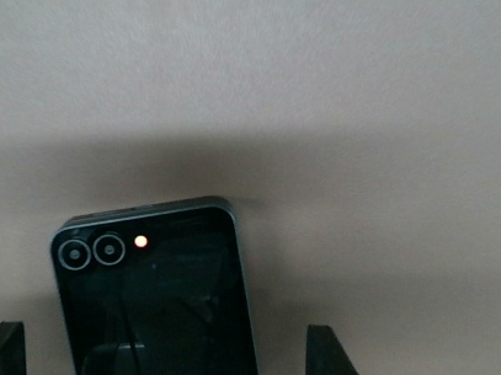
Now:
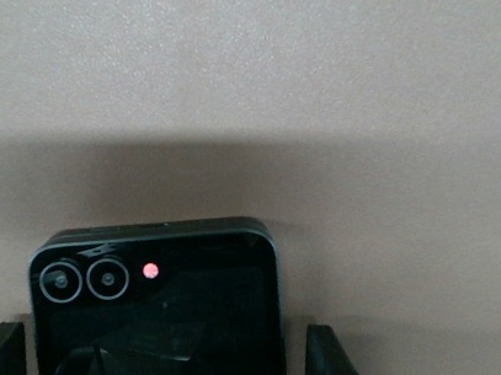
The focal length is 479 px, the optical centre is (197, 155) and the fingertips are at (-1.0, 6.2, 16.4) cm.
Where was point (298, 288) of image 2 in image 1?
[259, 248]
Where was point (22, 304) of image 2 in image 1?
[48, 273]
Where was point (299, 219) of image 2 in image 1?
[256, 195]
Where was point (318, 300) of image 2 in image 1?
[275, 257]
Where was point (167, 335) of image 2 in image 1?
[157, 289]
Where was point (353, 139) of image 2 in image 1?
[295, 130]
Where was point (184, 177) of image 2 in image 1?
[164, 168]
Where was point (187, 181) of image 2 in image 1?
[167, 170]
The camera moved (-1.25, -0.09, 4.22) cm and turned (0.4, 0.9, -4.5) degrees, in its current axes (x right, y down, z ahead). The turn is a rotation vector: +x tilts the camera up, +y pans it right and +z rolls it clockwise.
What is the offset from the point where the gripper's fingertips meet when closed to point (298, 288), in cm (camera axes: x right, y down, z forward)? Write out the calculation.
Match in image 1: (259, 248)
Lens distortion: small
With the camera's turn undone = (259, 248) rotated by (-0.4, -0.9, 4.5) degrees = (244, 256)
Shift in x = 244 - 298 = -54 px
Pixels from centre = 244 - 197 = 47 px
Depth = (focal length * move right - pixels from centre * move ahead) / shift = (479 * (-1.25) - 47 * 4.22) / (-54) = (-598.75 - 198.34) / (-54) = -797.09 / (-54) = 14.8 cm
Right of the camera = (x - centre x) * depth / focal length = (298 - 197) * 14.8 / 479 = 3.1 cm
Down from the camera = (y - centre y) * depth / focal length = (288 - 155) * 14.8 / 479 = 4.1 cm
Offset = (right, down, depth) - fingertips = (3.1, 4.1, 14.8) - (-1.0, 6.2, 16.4) = (4.1, -2.1, -1.6) cm
Between the fingers? no
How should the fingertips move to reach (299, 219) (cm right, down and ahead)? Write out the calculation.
Match in image 1: (256, 195)
Lens distortion: small
With the camera's turn undone = (256, 195) rotated by (-0.4, -0.9, 4.5) degrees = (245, 202)
Shift in x = 245 - 299 = -54 px
Pixels from centre = 245 - 197 = 48 px
Depth = (focal length * move right - pixels from centre * move ahead) / shift = (479 * (-1.25) - 48 * 4.22) / (-54) = (-598.75 - 202.56) / (-54) = -801.31 / (-54) = 14.8 cm
Right of the camera = (x - centre x) * depth / focal length = (299 - 197) * 14.8 / 479 = 3.2 cm
Down from the camera = (y - centre y) * depth / focal length = (219 - 155) * 14.8 / 479 = 2.0 cm
Offset = (right, down, depth) - fingertips = (3.2, 2.0, 14.8) - (-1.0, 6.2, 16.4) = (4.2, -4.2, -1.6) cm
Between the fingers? no
